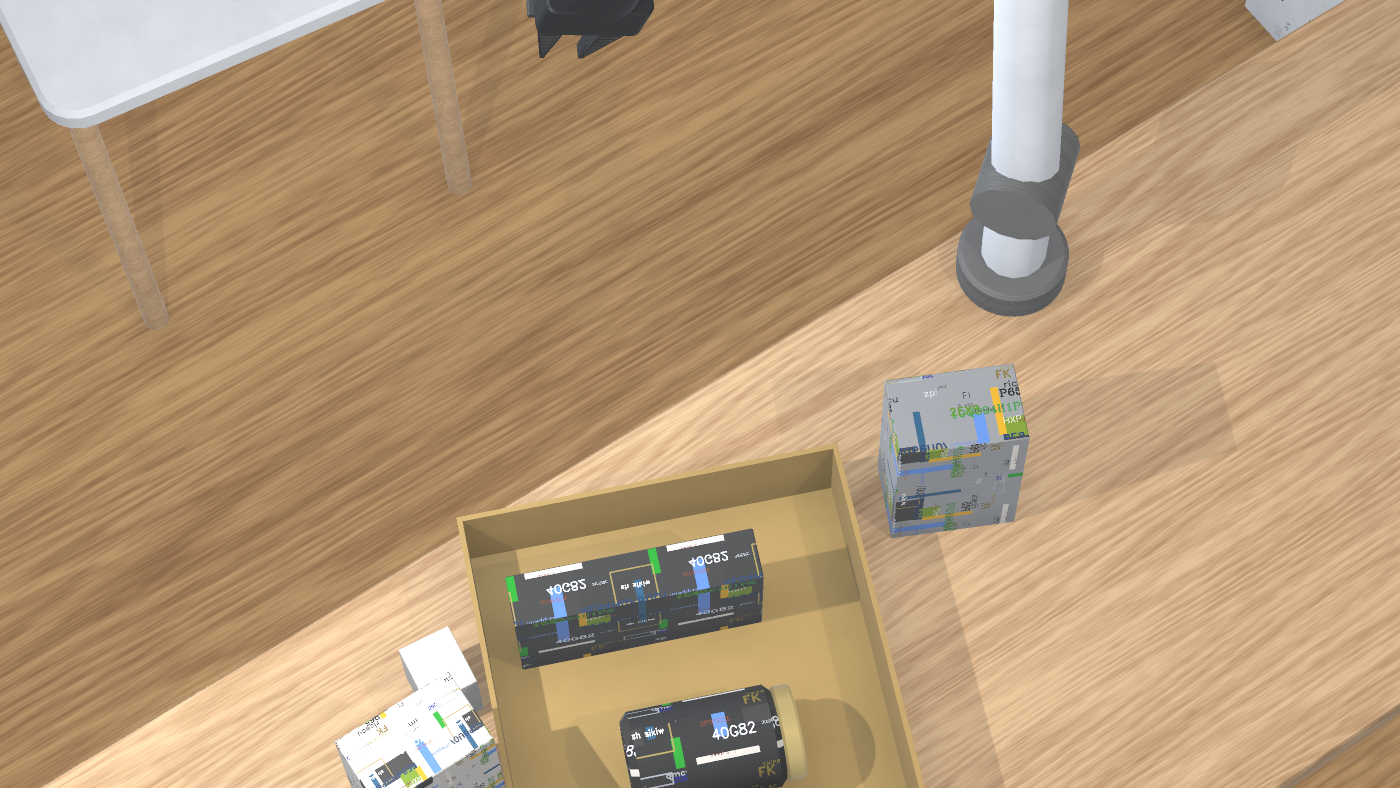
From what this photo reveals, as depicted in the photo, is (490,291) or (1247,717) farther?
(490,291)

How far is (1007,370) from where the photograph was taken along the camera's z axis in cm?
224.8

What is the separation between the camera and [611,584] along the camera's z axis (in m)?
2.22

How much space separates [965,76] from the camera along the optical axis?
11.500 feet

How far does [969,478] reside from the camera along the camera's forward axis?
7.456ft

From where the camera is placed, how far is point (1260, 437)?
2.39 m

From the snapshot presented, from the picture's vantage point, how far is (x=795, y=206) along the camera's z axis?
343.0 cm

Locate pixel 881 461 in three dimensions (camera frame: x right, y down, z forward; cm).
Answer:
(14.3, 5.3, 234.9)

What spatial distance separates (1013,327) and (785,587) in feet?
0.98

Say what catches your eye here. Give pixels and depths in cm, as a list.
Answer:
- box (636,598): 222.0 cm

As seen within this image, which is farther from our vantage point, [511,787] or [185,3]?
[185,3]

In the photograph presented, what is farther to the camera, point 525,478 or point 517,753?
point 525,478

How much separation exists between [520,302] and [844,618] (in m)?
1.14

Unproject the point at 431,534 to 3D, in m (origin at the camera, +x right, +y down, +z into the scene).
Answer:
(-0.293, 0.153, 3.251)

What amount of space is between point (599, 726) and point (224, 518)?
108.2cm

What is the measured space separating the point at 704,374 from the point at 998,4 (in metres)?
1.27

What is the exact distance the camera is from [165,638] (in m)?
3.20

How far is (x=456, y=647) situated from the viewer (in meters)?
2.26
